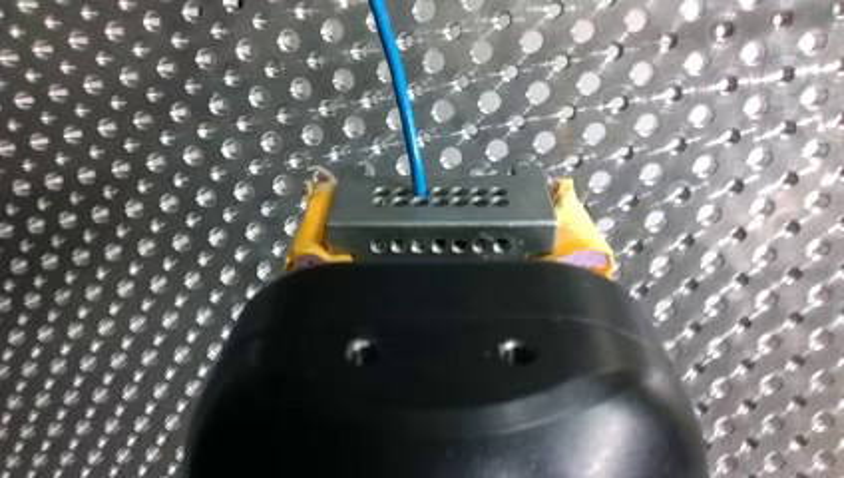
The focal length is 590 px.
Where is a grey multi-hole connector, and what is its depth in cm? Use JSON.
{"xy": [482, 218], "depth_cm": 11.2}
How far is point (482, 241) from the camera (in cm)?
11.4
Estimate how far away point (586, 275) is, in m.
0.089
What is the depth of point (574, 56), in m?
0.237
